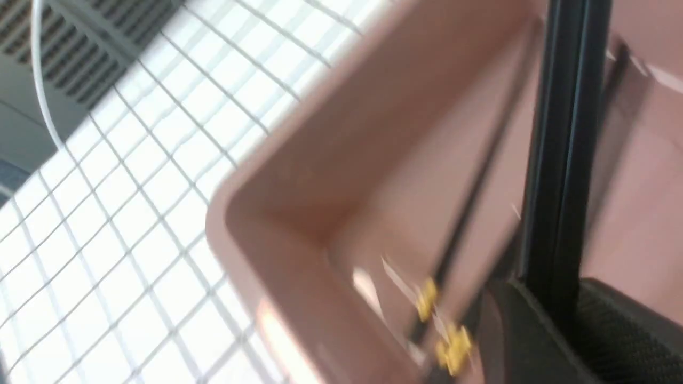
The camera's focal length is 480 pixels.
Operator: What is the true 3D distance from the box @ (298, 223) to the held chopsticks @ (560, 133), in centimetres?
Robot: approximately 20.9 cm
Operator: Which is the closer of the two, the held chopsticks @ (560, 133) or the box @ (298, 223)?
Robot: the held chopsticks
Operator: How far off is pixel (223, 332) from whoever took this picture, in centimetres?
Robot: approximately 31.7 cm
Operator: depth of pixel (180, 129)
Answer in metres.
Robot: approximately 0.415 m
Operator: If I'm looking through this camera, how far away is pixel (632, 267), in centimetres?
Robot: approximately 24.2 cm
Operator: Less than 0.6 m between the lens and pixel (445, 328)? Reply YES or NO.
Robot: YES
